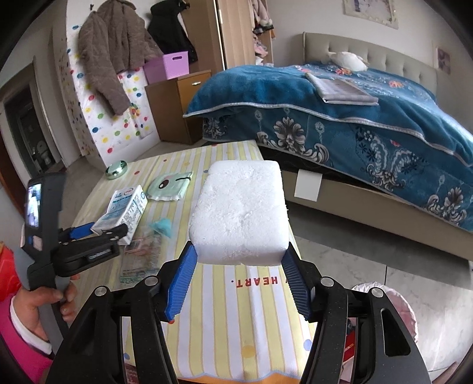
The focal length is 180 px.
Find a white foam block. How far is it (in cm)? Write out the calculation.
Pixel: (239, 221)
Opposite edges: (193, 212), (286, 213)
Size in pixels = √((286 − 193)² + (213 − 212)²) = 93 px
Real size ≈ 6.6 cm
Depth = focal length × real size / size in pixels = 180 × 6.6 / 93 = 12.8 cm
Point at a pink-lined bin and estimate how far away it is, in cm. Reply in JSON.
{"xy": [171, 66], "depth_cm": 105.4}
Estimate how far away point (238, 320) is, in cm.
16.1
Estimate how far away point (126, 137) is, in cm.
126.5
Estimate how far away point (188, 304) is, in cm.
17.7
